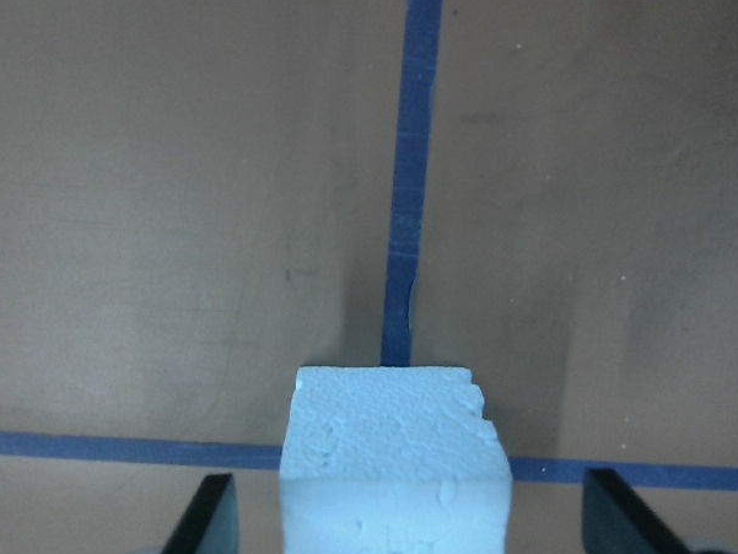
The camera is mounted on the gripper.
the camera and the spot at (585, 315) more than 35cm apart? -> nope
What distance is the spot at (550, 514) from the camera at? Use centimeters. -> Roughly 20.8cm.
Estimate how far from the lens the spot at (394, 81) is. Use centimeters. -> Approximately 16.5cm.
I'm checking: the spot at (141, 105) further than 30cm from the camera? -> nope
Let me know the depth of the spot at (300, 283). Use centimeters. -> Around 18.2cm.
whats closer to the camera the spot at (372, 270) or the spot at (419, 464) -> The spot at (419, 464) is in front.
